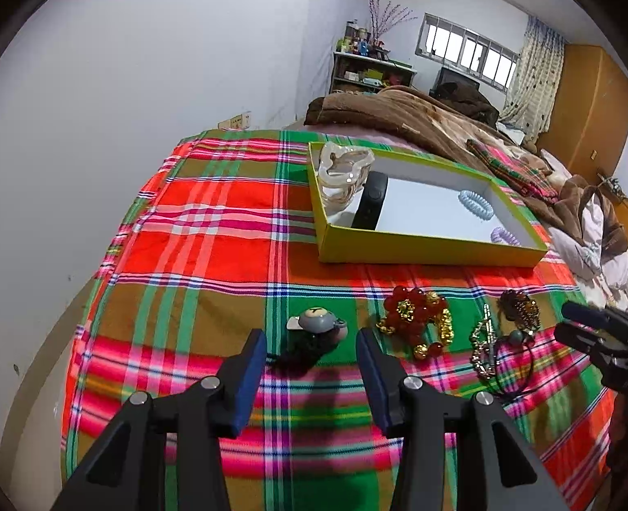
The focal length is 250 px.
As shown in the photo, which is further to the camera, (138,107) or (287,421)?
(138,107)

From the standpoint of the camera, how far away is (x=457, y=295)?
176 mm

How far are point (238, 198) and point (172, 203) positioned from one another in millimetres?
64

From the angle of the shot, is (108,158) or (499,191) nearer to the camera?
(499,191)

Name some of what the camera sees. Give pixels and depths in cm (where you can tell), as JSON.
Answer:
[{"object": "black band", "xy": [371, 201]}, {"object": "little grey bear hair tie", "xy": [316, 327]}, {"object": "plaid blanket", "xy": [216, 217], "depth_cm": 19.8}]

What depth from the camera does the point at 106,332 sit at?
0.113 metres

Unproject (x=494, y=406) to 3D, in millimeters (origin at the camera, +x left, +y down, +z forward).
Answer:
(-58, 47, 53)

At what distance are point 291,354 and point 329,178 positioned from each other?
5.68 inches

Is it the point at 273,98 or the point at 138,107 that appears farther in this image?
the point at 273,98

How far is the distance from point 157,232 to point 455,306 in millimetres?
243

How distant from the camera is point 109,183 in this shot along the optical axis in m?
0.563

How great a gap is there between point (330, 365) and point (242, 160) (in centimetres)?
24.6

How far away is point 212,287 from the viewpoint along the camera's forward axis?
151 millimetres

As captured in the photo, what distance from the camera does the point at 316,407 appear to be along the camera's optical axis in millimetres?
113

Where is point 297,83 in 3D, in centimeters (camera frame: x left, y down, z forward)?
(10.7, -117.1, 141.8)

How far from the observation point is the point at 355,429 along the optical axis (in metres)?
0.106

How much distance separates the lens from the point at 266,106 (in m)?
1.228

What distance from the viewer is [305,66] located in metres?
1.397
